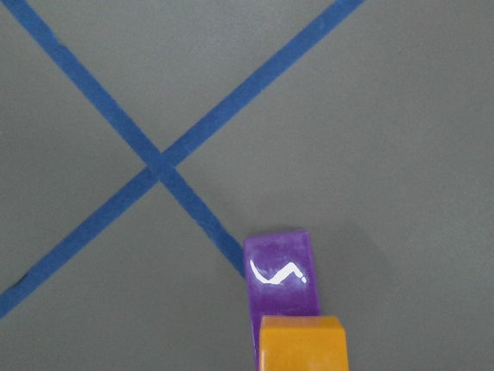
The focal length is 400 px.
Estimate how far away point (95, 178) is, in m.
0.204
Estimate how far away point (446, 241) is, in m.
0.201
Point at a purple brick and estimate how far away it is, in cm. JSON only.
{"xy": [279, 266], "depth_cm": 18.7}
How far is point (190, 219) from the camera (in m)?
0.203
